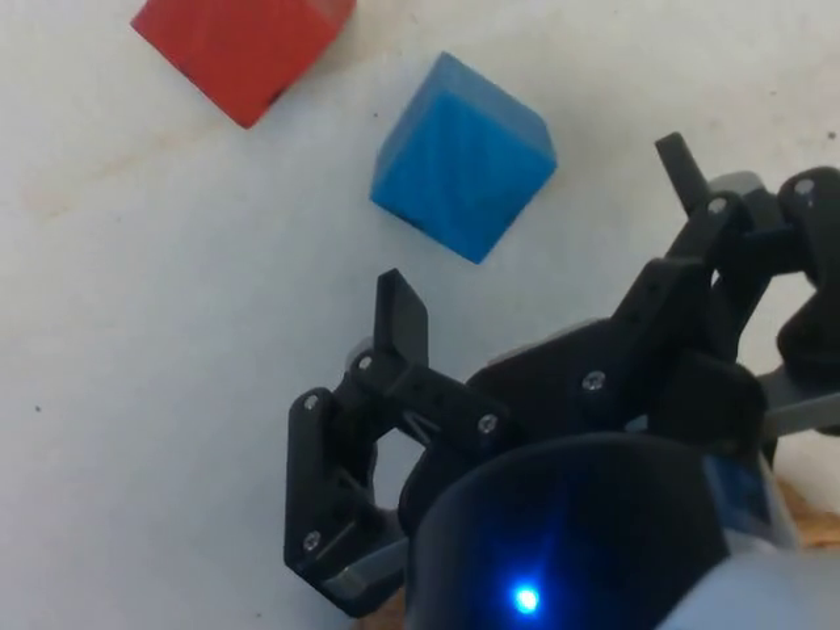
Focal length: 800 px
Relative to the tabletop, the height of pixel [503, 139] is 5 cm.
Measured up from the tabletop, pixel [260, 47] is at 5 cm.
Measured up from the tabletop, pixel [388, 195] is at 5 cm.
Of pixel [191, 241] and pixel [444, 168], pixel [444, 168] is higher.
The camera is 32 cm above the tabletop.
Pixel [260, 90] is 5 cm above the tabletop.
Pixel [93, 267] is 0 cm above the tabletop.
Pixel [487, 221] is 5 cm above the tabletop.
